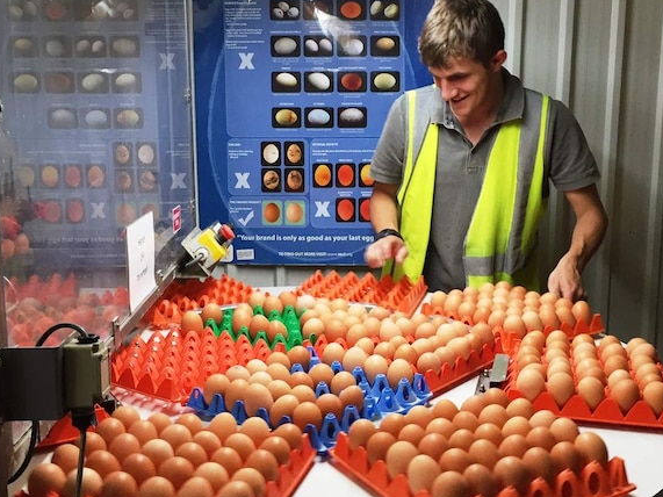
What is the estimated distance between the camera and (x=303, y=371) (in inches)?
83.8

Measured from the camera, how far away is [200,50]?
371 cm

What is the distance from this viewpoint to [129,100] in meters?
2.48

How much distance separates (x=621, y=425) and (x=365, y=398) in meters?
0.58

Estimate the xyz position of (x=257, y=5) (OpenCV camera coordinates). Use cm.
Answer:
(-31, -102, 367)

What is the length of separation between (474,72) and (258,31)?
102 centimetres

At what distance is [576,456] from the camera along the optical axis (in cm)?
164

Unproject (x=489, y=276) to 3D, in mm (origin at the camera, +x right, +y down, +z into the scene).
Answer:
(615, 111, 3392)

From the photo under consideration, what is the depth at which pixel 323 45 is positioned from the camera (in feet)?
12.2

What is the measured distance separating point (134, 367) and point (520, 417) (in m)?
0.93

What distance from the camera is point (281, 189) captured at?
12.6 feet

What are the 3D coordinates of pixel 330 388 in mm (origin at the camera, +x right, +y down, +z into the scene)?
(-3, 323, 2005)

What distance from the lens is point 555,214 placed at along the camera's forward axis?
3771 millimetres

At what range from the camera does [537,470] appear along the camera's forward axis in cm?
158

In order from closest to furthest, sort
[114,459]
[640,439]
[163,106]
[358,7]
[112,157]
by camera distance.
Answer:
[114,459] < [640,439] < [112,157] < [163,106] < [358,7]

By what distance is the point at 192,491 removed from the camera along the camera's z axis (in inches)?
57.3

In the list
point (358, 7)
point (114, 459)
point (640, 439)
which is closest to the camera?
point (114, 459)

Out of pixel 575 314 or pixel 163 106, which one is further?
pixel 163 106

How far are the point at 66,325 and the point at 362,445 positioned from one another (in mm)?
639

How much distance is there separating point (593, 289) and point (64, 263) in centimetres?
260

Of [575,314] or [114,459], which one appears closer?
[114,459]

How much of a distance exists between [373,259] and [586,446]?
1.61 meters

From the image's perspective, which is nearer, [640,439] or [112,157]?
[640,439]
